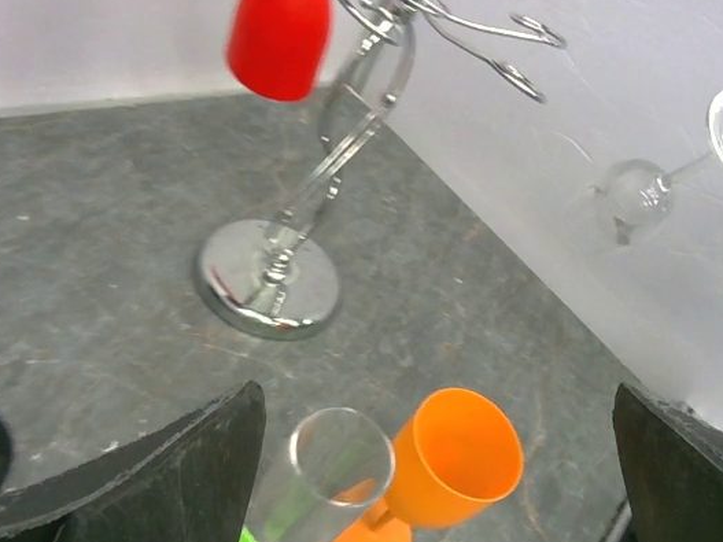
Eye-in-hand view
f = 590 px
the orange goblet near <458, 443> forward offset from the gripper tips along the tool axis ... 5.1 in
